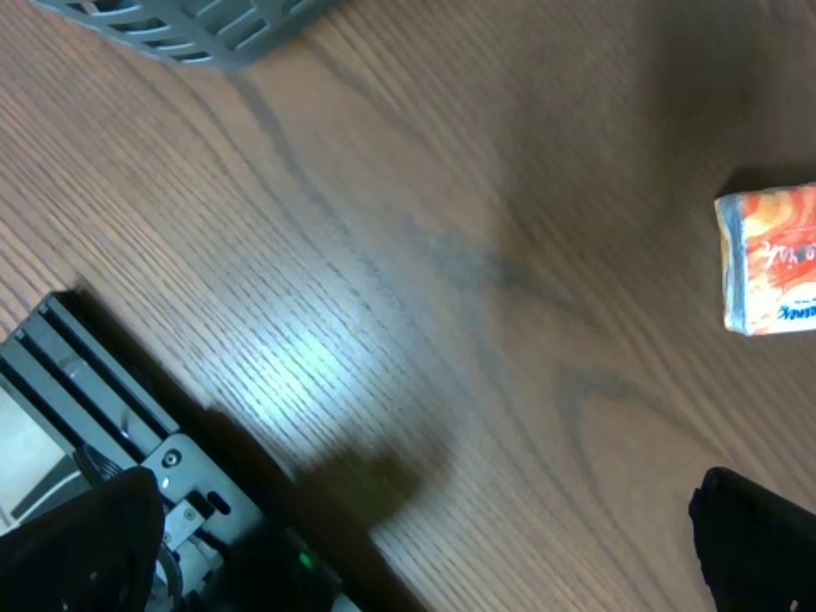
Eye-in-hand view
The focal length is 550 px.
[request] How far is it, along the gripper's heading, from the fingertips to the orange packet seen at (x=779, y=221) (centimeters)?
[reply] About 19.0 cm.
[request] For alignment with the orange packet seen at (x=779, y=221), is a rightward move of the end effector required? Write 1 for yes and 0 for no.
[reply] 1
